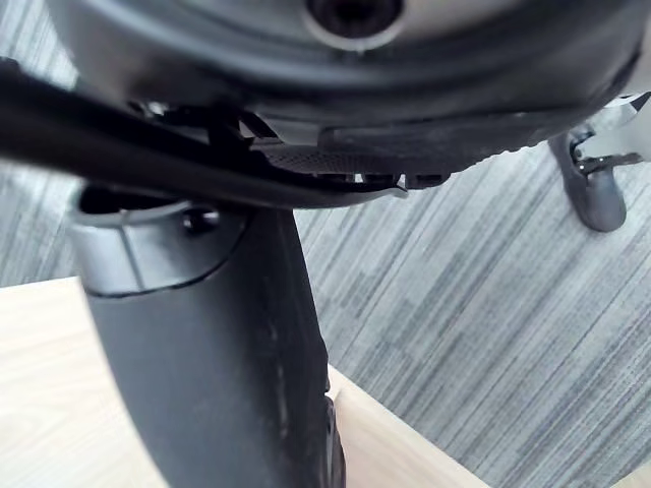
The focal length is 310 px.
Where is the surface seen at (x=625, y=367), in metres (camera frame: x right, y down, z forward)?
(0.472, 0.189, 0.481)

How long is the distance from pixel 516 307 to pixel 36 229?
1201 millimetres

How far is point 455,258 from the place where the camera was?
21.64 inches

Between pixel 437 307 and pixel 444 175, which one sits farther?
pixel 437 307

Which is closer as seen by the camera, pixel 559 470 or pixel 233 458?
pixel 233 458

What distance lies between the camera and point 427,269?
0.567m

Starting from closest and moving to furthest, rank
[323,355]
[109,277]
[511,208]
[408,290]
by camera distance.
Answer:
[109,277] → [323,355] → [511,208] → [408,290]

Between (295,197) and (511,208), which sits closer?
(295,197)

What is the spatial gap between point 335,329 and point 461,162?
1.951ft

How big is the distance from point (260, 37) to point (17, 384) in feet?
1.396

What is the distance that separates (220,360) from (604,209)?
60.4 cm

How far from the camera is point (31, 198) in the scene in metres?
0.850

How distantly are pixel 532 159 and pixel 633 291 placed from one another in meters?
0.256

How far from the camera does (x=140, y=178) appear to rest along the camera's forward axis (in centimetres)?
4.8

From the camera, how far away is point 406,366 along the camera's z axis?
0.598 meters

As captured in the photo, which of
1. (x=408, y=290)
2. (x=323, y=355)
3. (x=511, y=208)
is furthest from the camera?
(x=408, y=290)

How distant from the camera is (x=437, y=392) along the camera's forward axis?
0.583m

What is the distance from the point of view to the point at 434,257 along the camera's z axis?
56.1 cm

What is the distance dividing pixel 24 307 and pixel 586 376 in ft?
2.700

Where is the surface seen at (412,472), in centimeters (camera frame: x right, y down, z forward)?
(15.0, 40.7, 55.9)

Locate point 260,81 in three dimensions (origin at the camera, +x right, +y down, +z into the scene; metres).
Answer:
(-0.011, -0.026, 0.047)

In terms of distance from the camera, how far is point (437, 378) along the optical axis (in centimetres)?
58.1

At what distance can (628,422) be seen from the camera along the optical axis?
486 millimetres
